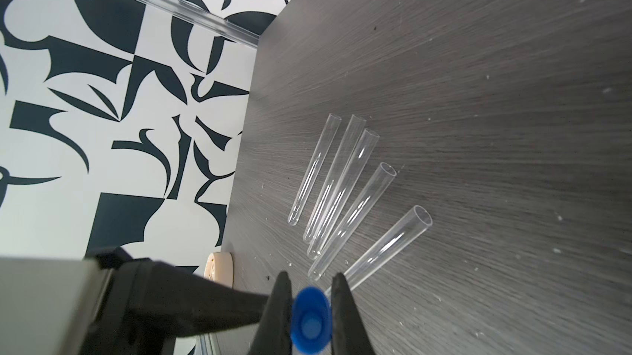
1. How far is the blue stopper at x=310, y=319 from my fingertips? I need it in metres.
Approx. 0.013 m.
